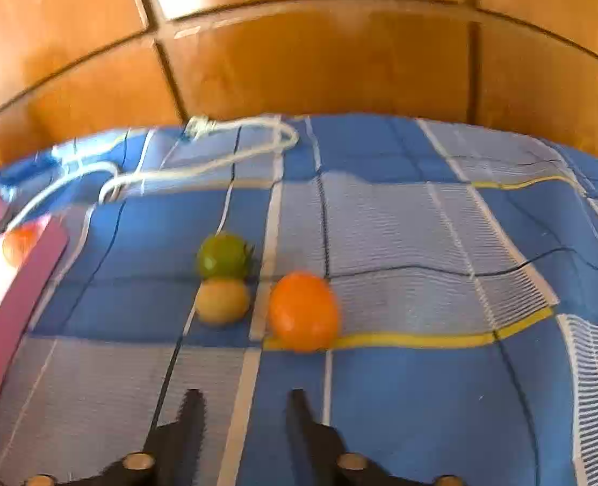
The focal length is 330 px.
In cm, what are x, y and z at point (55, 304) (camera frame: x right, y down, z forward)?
(-18.1, 3.8, 19.5)

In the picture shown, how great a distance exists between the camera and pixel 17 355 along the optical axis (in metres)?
0.157

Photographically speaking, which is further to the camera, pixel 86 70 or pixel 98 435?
pixel 86 70

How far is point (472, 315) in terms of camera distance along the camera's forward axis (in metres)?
0.162

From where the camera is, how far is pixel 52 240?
22.9cm

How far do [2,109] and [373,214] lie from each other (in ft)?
1.887

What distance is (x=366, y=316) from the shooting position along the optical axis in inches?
6.58

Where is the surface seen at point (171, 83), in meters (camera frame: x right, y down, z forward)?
(-0.156, -0.221, 0.382)

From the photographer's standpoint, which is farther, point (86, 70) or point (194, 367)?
point (86, 70)

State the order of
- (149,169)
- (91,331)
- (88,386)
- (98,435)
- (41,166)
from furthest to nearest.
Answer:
(41,166) → (149,169) → (91,331) → (88,386) → (98,435)

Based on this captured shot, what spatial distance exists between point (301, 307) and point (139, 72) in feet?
1.302

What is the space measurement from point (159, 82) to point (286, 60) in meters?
0.164

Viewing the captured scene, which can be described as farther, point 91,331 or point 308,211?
point 308,211

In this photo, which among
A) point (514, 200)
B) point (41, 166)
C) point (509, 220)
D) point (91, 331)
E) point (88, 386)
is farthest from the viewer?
point (41, 166)

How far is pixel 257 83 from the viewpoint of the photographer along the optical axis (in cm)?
38.7

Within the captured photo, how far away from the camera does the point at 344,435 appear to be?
0.119 metres

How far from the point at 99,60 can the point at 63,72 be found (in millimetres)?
63

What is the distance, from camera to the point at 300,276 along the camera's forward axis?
0.523 feet

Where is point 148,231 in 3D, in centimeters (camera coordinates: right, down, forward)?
(-12.0, -1.3, 24.7)

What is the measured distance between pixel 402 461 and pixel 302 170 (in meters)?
0.237

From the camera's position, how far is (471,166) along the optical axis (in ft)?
0.956

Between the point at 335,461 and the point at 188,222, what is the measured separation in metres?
0.216

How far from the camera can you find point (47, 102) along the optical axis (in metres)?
0.363
